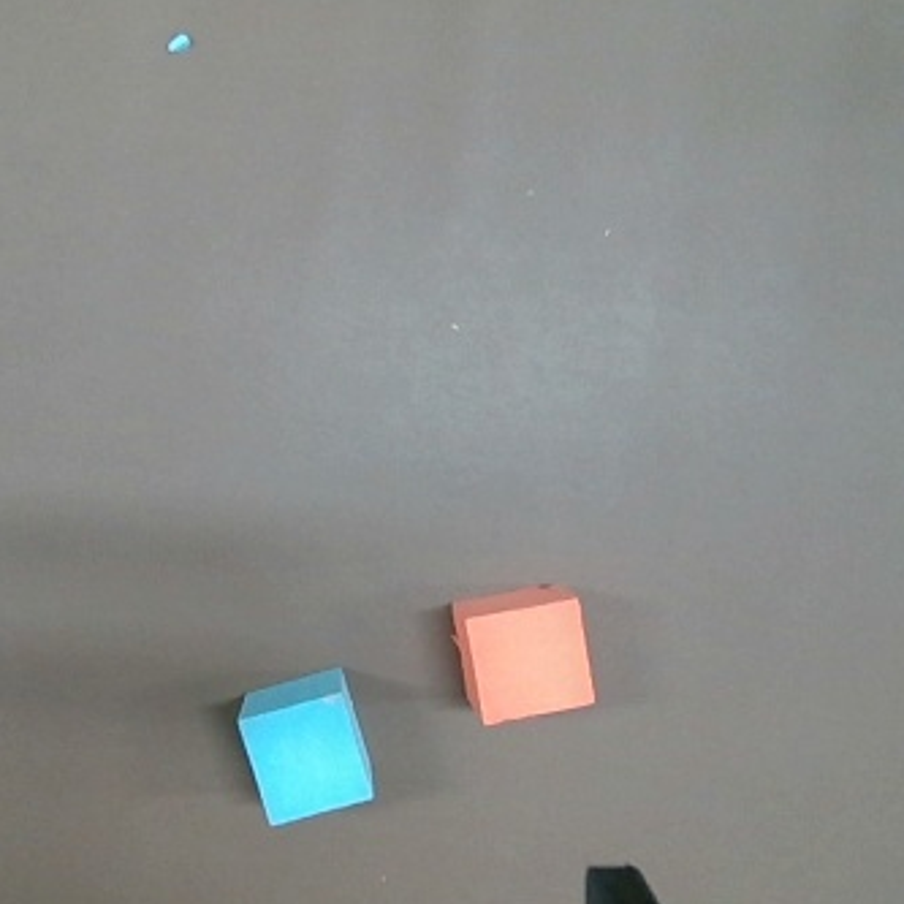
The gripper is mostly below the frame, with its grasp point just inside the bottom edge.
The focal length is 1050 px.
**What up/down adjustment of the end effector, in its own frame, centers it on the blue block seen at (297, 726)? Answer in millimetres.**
down by 106 millimetres

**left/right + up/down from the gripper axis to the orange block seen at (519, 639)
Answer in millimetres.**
right by 105 millimetres, then down by 59 millimetres

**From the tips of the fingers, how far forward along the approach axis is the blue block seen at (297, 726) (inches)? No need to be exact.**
15 inches

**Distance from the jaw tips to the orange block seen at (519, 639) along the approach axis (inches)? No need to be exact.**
15 inches

